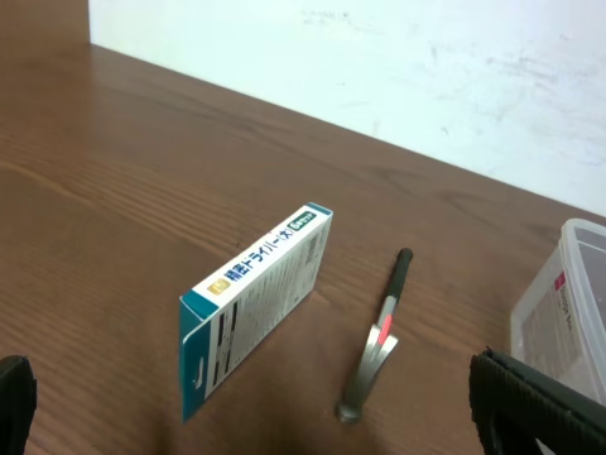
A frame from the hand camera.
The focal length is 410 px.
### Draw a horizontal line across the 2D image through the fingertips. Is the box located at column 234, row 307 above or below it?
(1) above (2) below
1

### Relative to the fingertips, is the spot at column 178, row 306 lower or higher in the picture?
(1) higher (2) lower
1

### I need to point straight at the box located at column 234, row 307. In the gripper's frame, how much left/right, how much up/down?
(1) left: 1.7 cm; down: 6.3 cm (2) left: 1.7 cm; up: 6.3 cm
1

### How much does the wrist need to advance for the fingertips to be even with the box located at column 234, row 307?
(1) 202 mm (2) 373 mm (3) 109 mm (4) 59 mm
3

